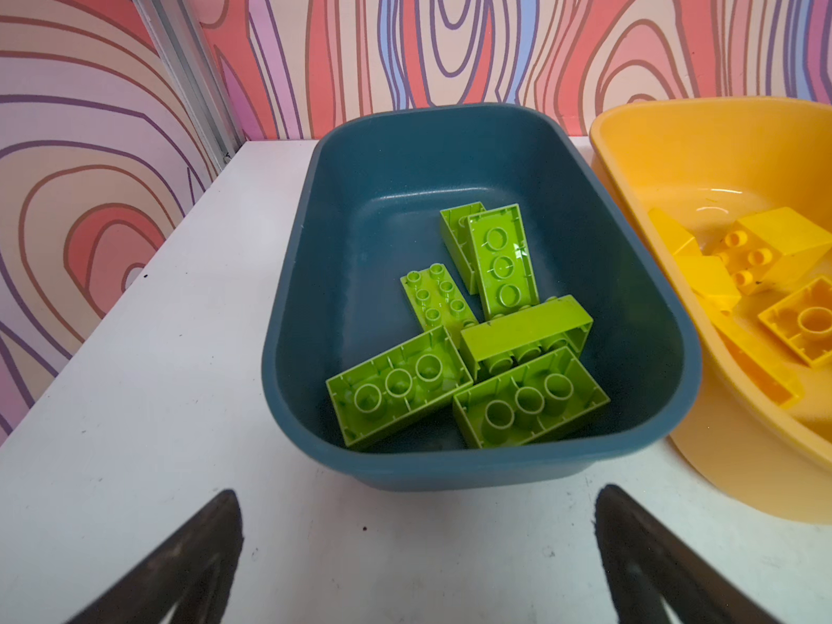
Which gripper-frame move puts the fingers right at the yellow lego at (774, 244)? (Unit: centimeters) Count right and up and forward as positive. 20.7, 2.9, 13.1
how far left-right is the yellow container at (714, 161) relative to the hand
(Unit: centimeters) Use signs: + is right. 22.9
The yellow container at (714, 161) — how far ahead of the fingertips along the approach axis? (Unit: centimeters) 22.0
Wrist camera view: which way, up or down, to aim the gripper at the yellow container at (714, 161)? up
